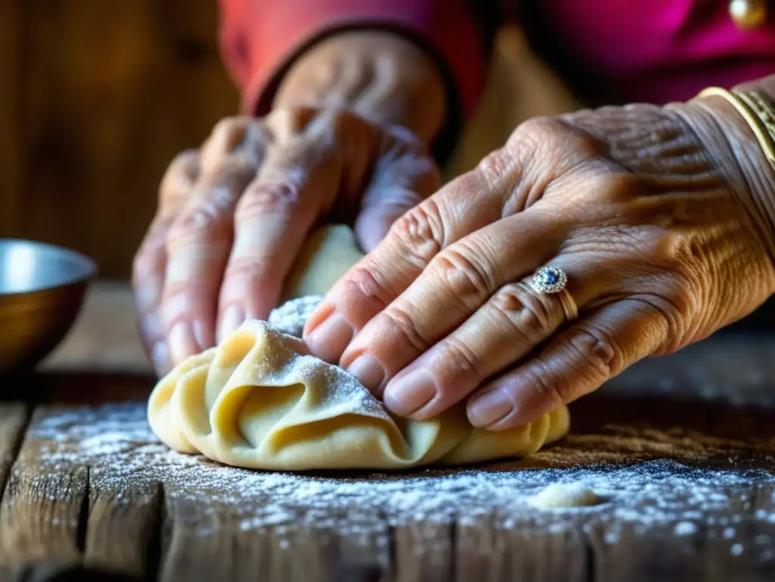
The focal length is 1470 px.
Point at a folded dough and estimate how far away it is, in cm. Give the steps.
Location: (312, 410)
Opposite edges: (154, 388), (563, 434)
Size in pixels = sqrt((563 - 154)**2 + (434 - 388)**2) = 412 px
Actual size ~ 13.1 cm
Depth = focal length * actual size / size in pixels = 1470 * 13.1 / 412 = 46.7 cm
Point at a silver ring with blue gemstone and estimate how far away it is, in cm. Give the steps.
Location: (555, 287)
Opposite edges: (540, 267), (577, 316)
Size in pixels = sqrt((577 - 540)**2 + (316 - 267)**2) = 61 px
Actual size ~ 1.9 cm
Depth = focal length * actual size / size in pixels = 1470 * 1.9 / 61 = 45.8 cm
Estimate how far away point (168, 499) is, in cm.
43.8
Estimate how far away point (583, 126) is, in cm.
50.3
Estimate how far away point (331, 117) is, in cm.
57.8
